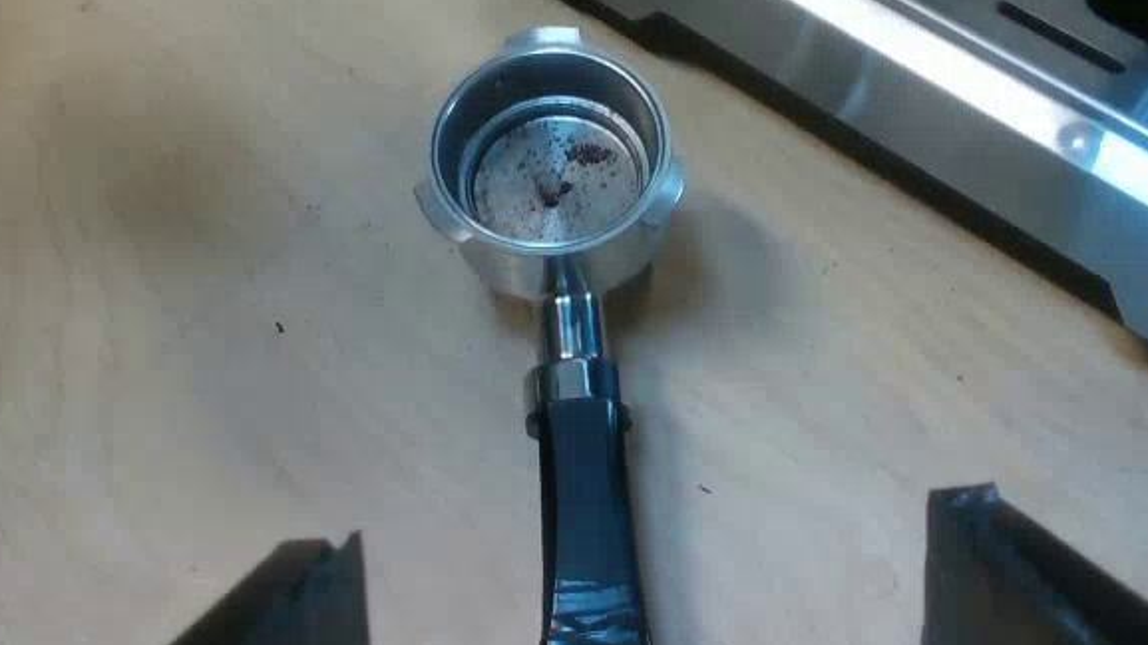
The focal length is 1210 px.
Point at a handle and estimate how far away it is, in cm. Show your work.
Position in the image: (595, 644)
Opposite edges: (543, 563), (636, 554)
Size in pixels = √((636 - 543)² + (563 - 554)²) = 93 px
Physical size ≈ 2.1 cm
Depth = focal length · physical size / size in pixels = 1210 · 2.1 / 93 = 27.3 cm
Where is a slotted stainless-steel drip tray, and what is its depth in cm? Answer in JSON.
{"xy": [1007, 2], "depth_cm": 31.9}
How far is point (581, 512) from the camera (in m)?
0.281
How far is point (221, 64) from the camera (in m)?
0.398
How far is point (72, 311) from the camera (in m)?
0.352
